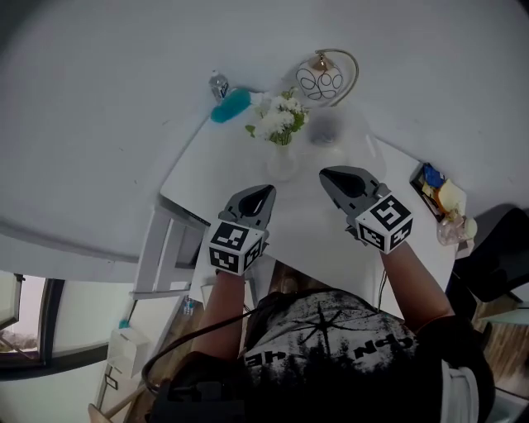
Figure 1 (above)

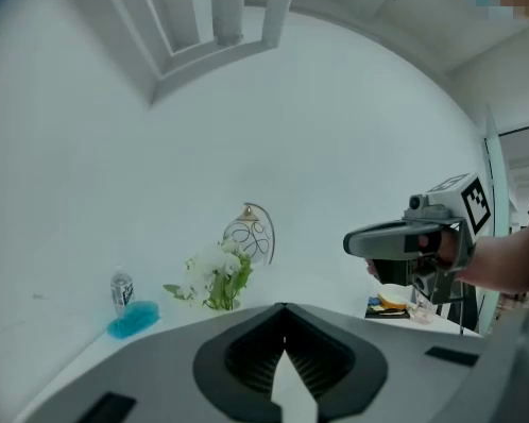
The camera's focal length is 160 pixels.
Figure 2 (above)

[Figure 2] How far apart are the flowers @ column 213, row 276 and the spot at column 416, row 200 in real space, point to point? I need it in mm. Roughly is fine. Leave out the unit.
302
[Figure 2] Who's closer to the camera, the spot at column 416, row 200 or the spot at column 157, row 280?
spot at column 416, row 200
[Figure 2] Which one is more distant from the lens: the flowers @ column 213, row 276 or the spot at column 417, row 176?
spot at column 417, row 176
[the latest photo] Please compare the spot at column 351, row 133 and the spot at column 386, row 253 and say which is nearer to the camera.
spot at column 386, row 253
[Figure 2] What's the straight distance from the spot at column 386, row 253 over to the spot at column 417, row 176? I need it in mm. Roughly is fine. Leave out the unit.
934
